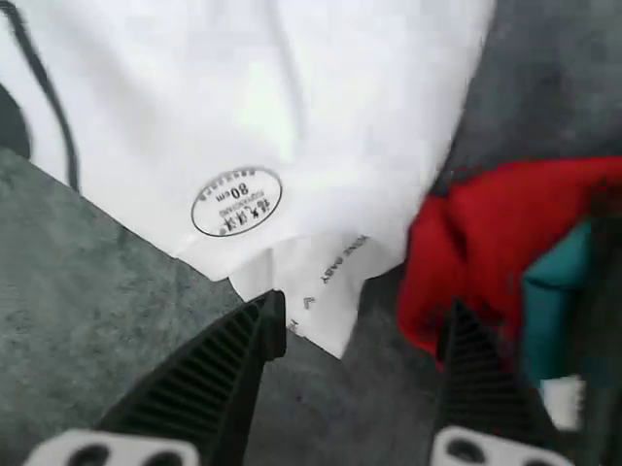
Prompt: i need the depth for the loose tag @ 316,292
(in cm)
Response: It's 18.2 cm away.

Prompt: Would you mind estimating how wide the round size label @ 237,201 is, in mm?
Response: Around 25 mm across.

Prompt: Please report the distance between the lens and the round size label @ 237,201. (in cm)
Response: It's 17.9 cm away.

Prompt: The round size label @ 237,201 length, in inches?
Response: My estimate is 1.5 in.

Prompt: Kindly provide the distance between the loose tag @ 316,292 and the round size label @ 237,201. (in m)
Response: About 0.050 m.

